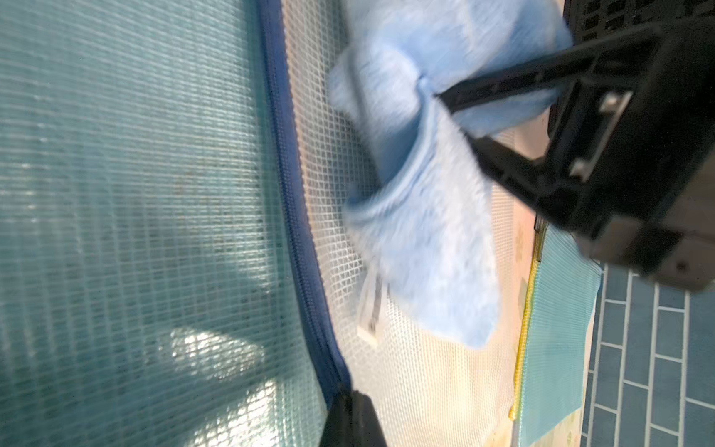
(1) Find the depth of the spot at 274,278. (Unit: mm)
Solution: Maybe 98 mm.
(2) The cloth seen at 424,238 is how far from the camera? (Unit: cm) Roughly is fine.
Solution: Estimated at 10 cm.
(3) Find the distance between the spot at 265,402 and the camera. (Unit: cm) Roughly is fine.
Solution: That's 10 cm.
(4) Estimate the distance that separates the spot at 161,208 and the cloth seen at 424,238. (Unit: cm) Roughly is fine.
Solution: The distance is about 8 cm.
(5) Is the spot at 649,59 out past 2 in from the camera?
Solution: Yes.
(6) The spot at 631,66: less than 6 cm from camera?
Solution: No.
